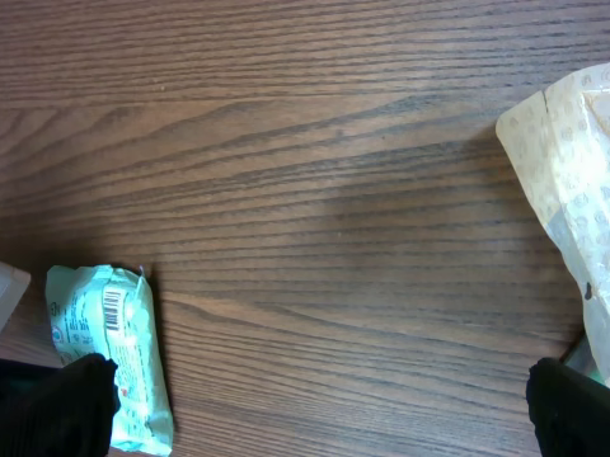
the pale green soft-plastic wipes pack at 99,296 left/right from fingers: Left by 5.6 inches.
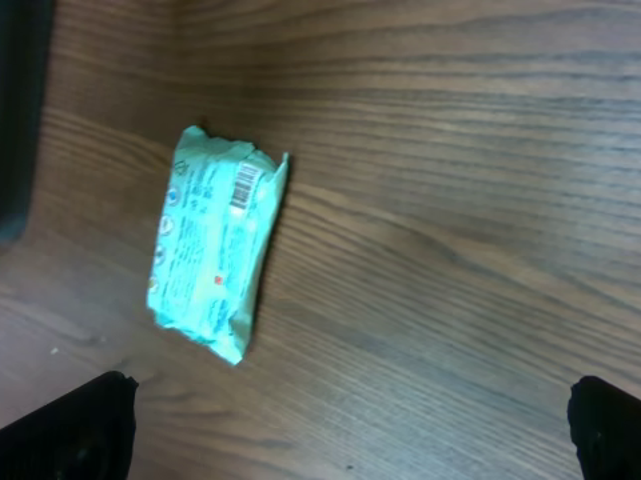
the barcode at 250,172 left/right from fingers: Left by 2.6 inches.
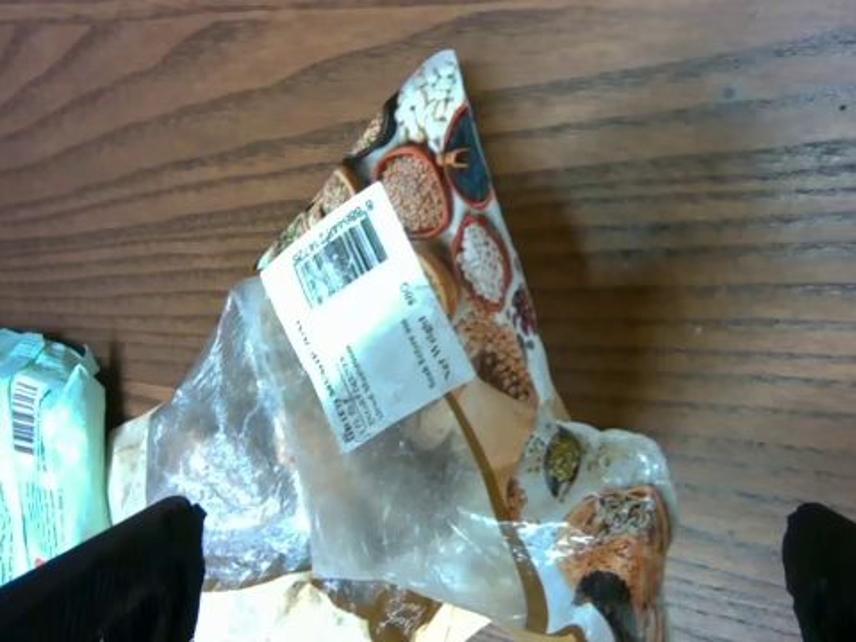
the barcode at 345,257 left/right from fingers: Left by 1.4 inches.
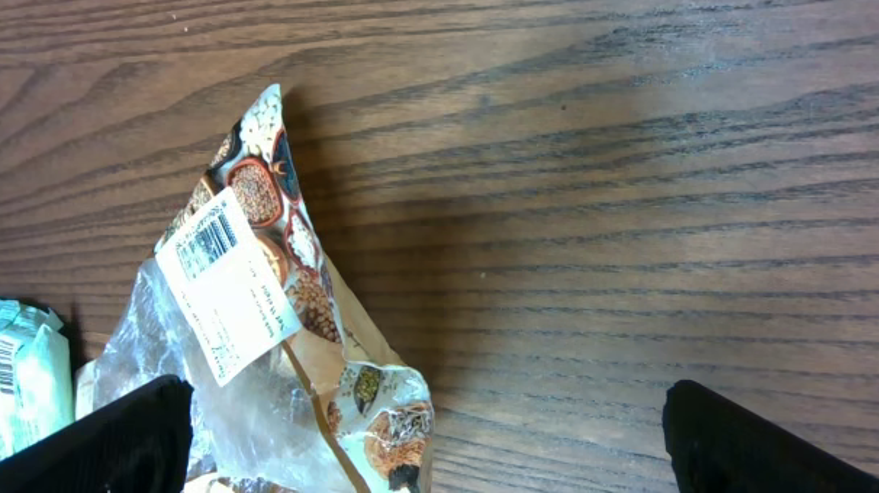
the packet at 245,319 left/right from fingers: Left by 2.2 inches.
